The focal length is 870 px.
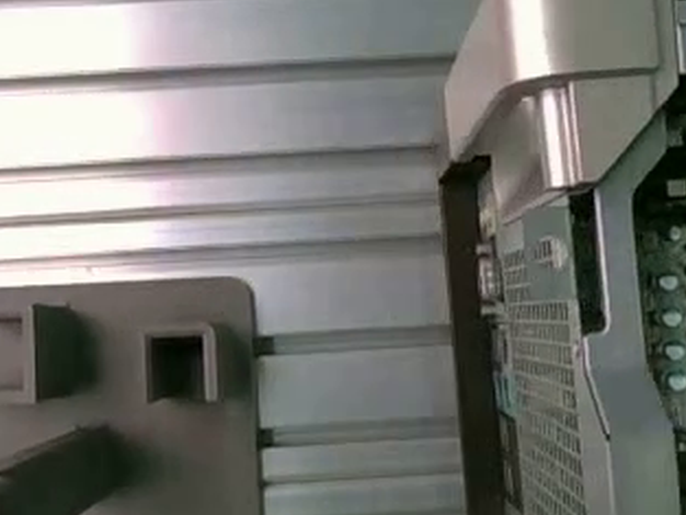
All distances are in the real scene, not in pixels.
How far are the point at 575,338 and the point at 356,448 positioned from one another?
0.169 metres

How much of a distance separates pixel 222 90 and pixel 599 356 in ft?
0.735

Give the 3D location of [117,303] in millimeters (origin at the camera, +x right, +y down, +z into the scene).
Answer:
(-97, 20, 374)

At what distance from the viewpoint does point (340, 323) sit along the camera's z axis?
37.9 cm

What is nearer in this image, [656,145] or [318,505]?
[656,145]

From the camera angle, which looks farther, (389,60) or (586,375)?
(389,60)

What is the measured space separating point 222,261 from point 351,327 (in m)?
0.063

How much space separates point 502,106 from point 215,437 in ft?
0.659

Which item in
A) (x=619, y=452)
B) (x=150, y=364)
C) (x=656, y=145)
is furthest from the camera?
(x=150, y=364)

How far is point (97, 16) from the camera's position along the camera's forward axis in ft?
1.272

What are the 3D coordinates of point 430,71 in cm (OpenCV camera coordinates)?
(3.9, -8.2, 38.5)

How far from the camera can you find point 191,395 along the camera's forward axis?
1.194 feet

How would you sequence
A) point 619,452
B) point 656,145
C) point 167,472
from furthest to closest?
point 167,472 > point 656,145 > point 619,452

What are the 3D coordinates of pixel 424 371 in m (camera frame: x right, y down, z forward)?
(0.035, 0.050, 0.377)

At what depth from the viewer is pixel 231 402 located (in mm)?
370

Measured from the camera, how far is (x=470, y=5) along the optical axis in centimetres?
38.7

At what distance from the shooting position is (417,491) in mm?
373

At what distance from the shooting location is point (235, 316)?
1.227 ft

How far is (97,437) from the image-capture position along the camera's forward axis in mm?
360

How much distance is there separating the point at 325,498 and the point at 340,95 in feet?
0.577

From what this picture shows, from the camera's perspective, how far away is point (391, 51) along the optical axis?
0.386 m

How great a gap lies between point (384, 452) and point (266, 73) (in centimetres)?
17.4

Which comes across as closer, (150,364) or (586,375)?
(586,375)
